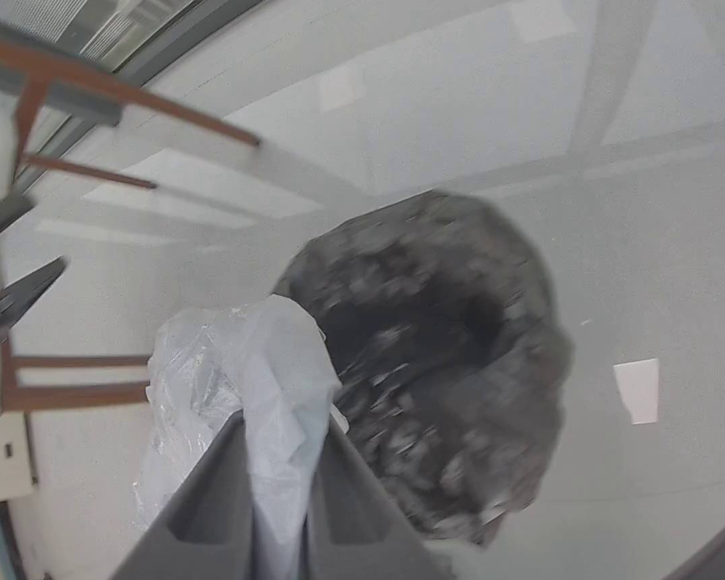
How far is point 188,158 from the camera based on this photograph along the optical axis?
67.2 centimetres

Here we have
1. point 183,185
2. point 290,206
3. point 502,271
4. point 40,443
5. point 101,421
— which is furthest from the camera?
point 40,443

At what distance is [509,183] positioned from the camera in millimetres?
428

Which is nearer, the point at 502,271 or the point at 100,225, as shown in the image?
the point at 502,271

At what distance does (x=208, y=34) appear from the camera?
652 millimetres

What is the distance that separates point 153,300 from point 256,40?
24.95 inches

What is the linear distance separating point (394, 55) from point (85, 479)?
144.7 cm

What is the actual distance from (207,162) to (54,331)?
1.00 meters

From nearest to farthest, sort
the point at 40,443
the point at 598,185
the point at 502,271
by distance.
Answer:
the point at 502,271 → the point at 598,185 → the point at 40,443

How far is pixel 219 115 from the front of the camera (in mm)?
637

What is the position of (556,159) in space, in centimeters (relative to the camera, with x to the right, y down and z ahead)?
(24.8, -15.0, 40.3)

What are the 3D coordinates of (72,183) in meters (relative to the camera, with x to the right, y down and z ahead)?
(-1.052, -0.364, 0.957)

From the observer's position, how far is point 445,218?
0.25m

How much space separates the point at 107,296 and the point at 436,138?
91.5cm

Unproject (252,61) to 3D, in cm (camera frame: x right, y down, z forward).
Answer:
(-21.1, -46.5, 59.7)

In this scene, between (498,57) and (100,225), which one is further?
(100,225)

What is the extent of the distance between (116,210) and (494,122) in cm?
94.2

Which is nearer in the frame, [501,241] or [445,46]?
[501,241]

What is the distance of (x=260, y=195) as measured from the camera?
58.9cm

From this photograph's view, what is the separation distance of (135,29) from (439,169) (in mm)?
894

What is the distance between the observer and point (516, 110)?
0.42m

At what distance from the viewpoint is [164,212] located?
27.82 inches

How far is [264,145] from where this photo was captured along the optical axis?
584mm
